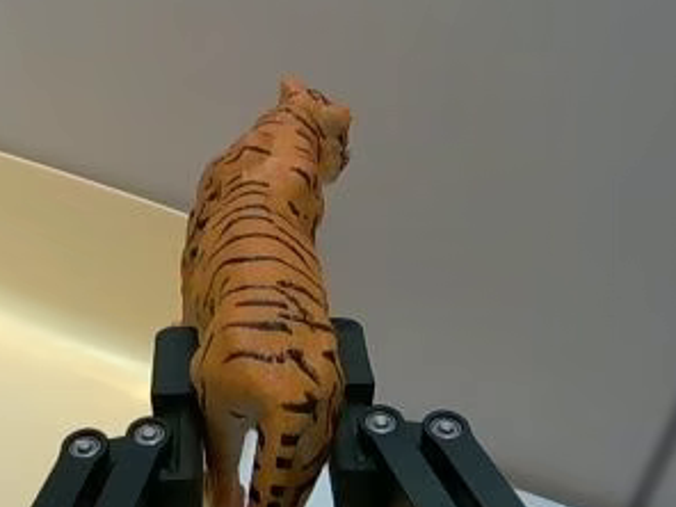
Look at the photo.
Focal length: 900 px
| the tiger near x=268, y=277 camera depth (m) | 0.163 |
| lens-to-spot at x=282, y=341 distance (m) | 0.157 |
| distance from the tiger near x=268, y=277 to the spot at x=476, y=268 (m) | 0.228 |
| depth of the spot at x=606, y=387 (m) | 0.392 |
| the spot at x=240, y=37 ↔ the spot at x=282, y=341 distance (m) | 0.228 |
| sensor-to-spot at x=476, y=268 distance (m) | 0.381 |
